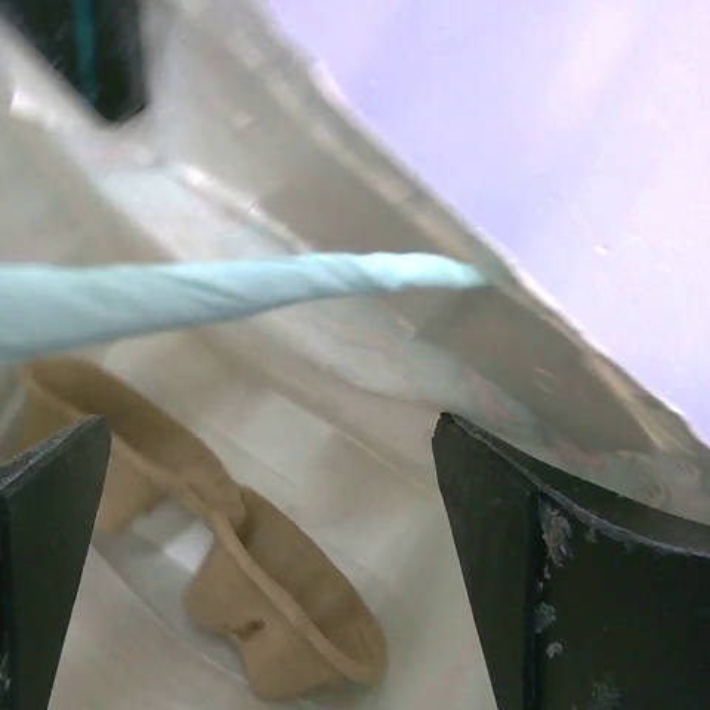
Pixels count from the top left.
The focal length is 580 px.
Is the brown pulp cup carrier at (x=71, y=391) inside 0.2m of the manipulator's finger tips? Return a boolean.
True
